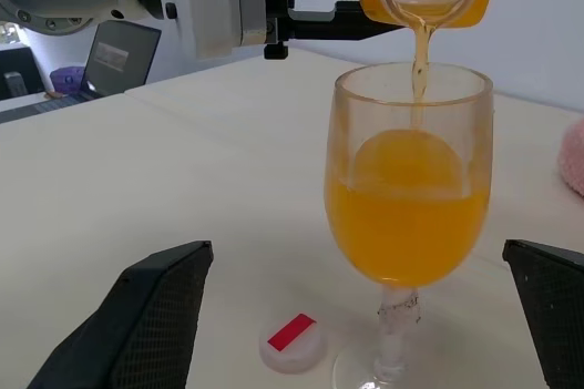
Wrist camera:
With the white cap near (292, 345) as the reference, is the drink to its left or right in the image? Right
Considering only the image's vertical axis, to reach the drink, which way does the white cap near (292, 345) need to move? Up
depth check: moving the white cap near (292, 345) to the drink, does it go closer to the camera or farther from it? Closer
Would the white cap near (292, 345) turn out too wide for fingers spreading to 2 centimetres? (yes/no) Yes
